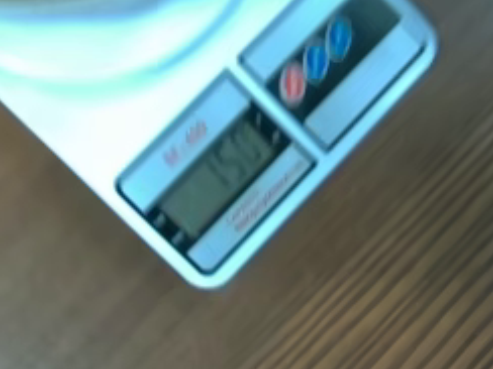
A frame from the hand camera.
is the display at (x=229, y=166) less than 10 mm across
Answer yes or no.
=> No
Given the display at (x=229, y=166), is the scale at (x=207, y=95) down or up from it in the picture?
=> Up
